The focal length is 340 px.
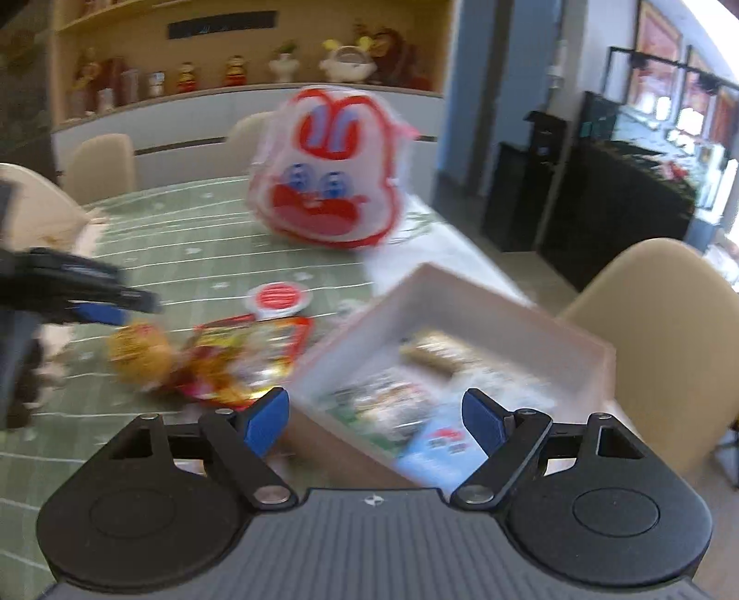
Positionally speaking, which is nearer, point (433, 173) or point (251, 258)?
point (251, 258)

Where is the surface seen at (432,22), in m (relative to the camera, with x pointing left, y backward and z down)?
(-0.255, -1.084, -1.260)

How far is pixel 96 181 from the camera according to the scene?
0.763 meters

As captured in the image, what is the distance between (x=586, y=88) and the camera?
155.0 cm

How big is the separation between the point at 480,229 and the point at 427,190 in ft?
3.722

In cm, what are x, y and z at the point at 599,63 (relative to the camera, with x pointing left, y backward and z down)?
(-147.8, -143.2, -163.1)

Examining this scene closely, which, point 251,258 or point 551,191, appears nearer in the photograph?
point 251,258

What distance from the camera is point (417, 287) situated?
0.319 m

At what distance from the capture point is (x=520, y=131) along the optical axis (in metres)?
2.316

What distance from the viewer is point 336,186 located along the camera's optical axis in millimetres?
390

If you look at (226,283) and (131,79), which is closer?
(226,283)

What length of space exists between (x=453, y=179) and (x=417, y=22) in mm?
2177

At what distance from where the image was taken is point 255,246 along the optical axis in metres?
0.445

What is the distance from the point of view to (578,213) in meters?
1.863

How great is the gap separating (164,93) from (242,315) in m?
1.447

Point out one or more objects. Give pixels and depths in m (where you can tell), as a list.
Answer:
- small red-lidded cup (276, 298): 0.340 m
- tan bar (439, 353): 0.295 m
- red bag (249, 360): 0.243 m
- blue packet (439, 446)
- big rabbit-face bag (327, 176): 0.386 m
- yellow bun (138, 353): 0.230 m

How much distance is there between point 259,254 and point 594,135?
2177 millimetres

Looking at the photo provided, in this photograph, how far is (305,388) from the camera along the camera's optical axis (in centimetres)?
22.0
